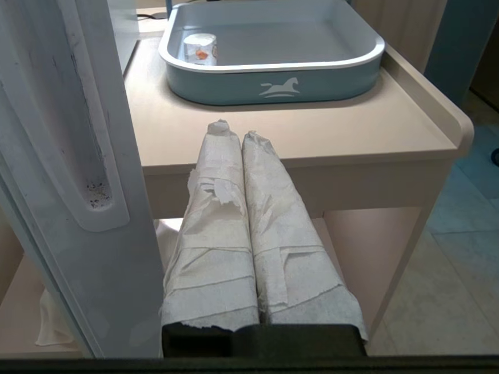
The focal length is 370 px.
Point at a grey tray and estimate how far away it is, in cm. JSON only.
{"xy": [301, 49], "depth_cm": 69.7}
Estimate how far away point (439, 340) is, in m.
1.156
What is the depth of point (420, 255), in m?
1.358
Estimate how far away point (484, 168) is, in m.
1.652
